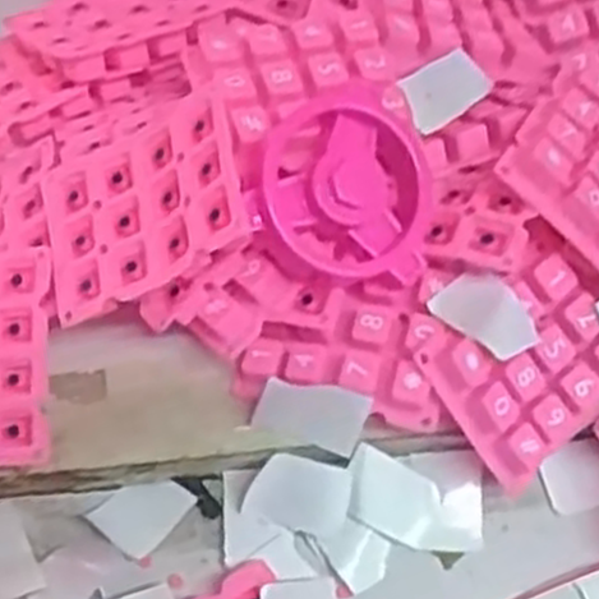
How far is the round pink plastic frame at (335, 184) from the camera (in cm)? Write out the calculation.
Endpoints: (345, 87), (345, 283)
Actual size ≈ 5.3 cm
Apparent size = 283 - 87 = 196 px
Focal length ≈ 1020 px
Distance = focal length * actual size / apparent size = 1020 * 5.3 / 196 = 27.6 cm
